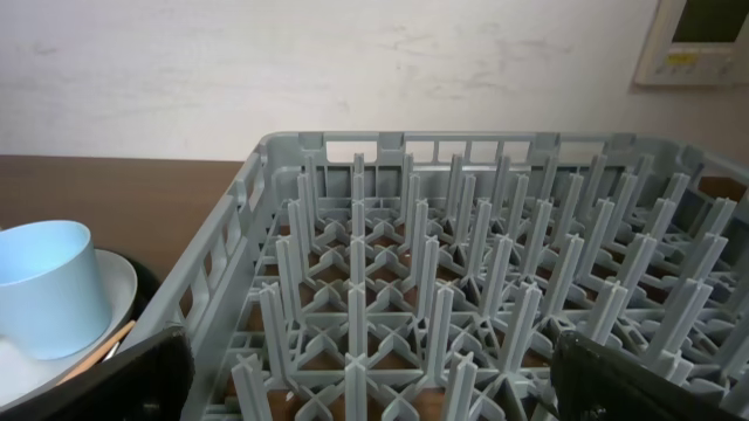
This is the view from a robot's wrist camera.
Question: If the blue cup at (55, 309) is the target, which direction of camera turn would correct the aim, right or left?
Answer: Left.

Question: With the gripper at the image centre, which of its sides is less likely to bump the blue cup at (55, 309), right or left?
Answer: Right.

